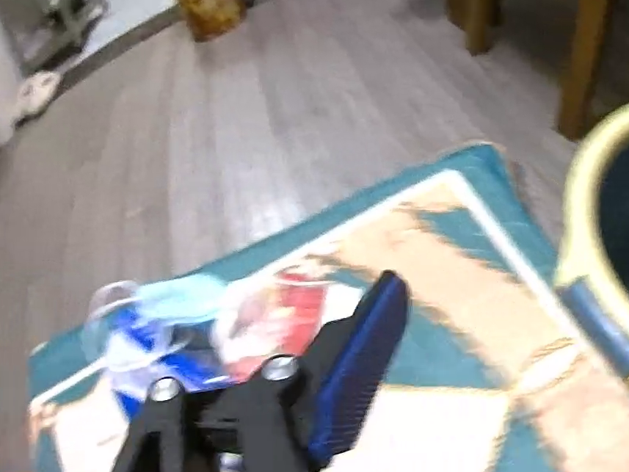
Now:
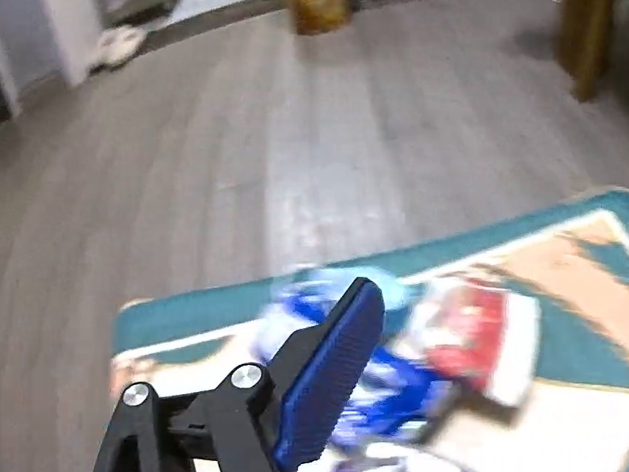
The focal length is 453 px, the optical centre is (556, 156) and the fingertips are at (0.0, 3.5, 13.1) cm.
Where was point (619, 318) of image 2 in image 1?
[463, 300]
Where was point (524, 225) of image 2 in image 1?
[362, 202]
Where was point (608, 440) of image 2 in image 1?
[460, 455]
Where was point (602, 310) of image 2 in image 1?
[443, 293]
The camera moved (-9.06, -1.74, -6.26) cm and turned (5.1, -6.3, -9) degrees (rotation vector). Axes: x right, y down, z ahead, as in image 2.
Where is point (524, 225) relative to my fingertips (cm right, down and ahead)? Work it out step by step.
In image 1: (362, 202)
Lens distortion: too large to triangulate
Estimated depth ~ 38.8 cm
Right of the camera = (x - centre x) * depth / focal length = (524 - 556) * 38.8 / 453 = -2.7 cm
Down from the camera = (y - centre y) * depth / focal length = (225 - 156) * 38.8 / 453 = 5.9 cm
Offset = (right, down, depth) - fingertips = (-2.7, 5.9, 38.8) - (0.0, 3.5, 13.1) = (-2.7, 2.4, 25.7) cm
Is that point where the fingertips would close? no
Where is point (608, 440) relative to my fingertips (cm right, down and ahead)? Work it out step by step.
In image 1: (460, 455)
Lens distortion: too large to triangulate
Estimated depth ~ 25.5 cm
Right of the camera ~ 3.4 cm
Down from the camera ~ 18.8 cm
Offset = (right, down, depth) - fingertips = (3.4, 18.8, 25.5) - (0.0, 3.5, 13.1) = (3.4, 15.3, 12.4) cm
Is that point where the fingertips would close? no
